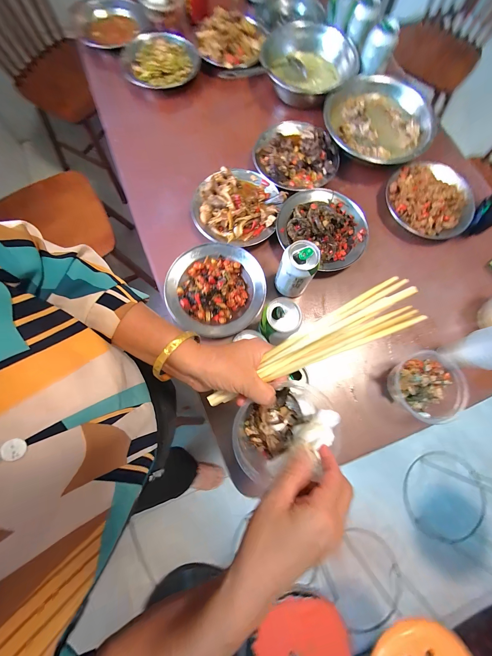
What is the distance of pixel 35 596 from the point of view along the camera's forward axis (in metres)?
0.15

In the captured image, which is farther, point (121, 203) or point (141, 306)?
point (121, 203)

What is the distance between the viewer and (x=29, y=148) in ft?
4.71

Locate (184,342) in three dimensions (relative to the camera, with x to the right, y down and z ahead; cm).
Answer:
(-6.3, 1.5, 25.7)

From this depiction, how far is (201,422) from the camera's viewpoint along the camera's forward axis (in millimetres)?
1121

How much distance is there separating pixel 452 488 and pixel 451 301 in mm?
1018

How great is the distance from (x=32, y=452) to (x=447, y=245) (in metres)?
0.74

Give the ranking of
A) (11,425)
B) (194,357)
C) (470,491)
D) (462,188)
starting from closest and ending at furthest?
(11,425), (194,357), (462,188), (470,491)

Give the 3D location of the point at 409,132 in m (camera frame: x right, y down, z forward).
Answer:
(0.383, -0.457, 0.586)

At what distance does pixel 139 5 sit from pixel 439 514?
205.3 centimetres

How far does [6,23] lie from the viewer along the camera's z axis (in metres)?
1.05

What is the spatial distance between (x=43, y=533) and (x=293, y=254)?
41.8 centimetres

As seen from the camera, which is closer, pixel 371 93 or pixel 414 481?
pixel 371 93

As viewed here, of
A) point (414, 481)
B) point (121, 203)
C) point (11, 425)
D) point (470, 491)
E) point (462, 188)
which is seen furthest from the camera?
point (121, 203)

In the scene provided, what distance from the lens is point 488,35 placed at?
46.53 inches

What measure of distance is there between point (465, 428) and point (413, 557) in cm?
66.7

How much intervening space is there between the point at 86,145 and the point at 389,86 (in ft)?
4.23

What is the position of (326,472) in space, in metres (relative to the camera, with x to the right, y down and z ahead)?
(0.075, 0.134, 0.233)

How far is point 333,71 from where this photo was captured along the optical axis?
628 mm

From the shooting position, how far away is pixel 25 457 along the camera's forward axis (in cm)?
15.6

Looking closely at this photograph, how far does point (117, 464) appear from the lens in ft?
0.73

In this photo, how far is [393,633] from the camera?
26.87 inches
